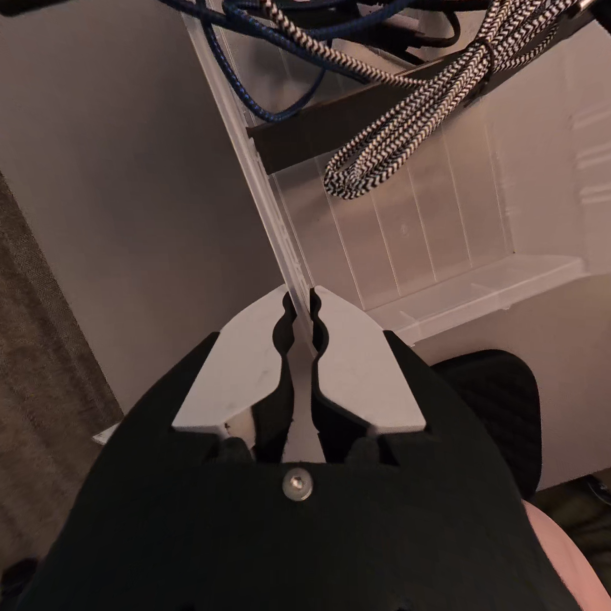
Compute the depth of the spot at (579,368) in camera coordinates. Depth: 26 centimetres.
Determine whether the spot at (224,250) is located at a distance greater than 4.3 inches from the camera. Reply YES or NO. YES
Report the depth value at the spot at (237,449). It's 6 centimetres away.
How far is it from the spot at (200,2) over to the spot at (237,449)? Best guess: 15 centimetres.
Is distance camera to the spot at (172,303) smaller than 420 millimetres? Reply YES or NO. YES
